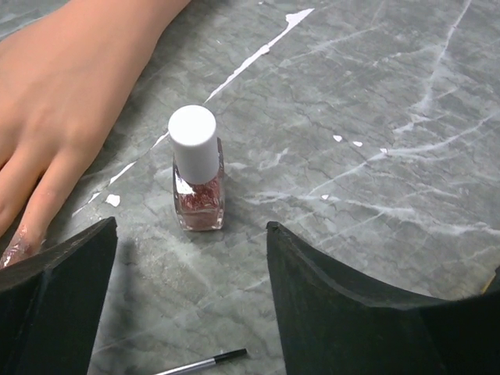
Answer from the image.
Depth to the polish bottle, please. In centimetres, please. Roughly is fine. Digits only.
11
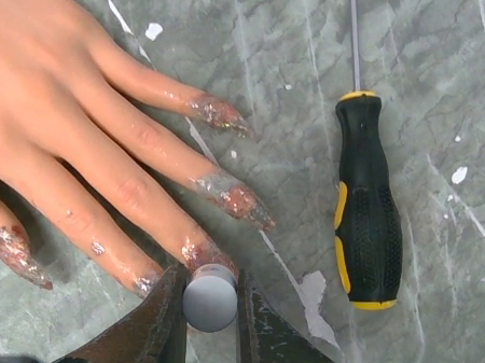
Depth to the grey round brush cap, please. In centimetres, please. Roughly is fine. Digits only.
13
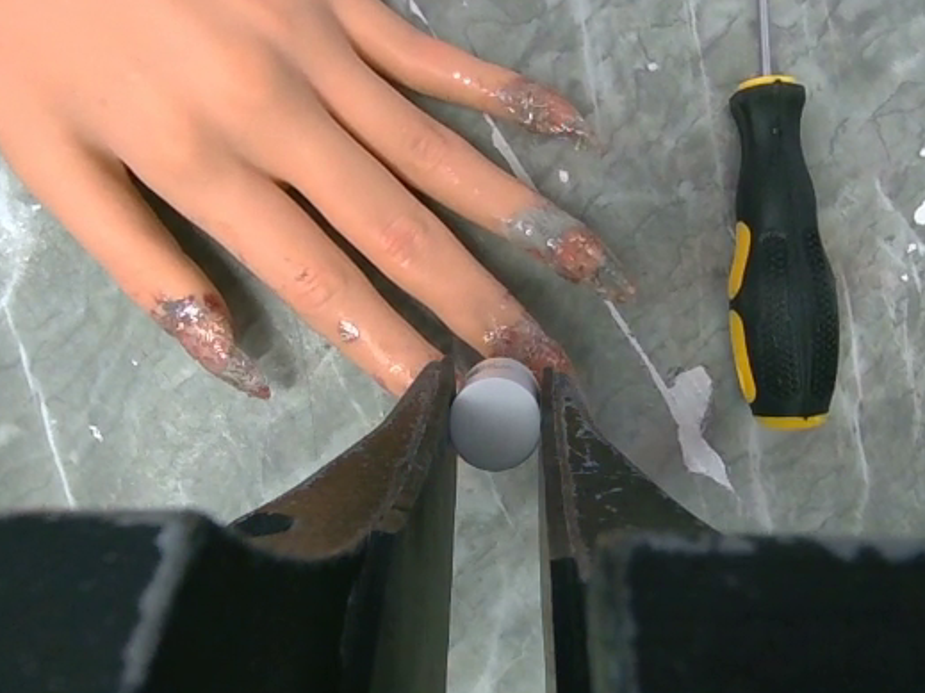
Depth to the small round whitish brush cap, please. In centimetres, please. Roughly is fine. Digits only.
12
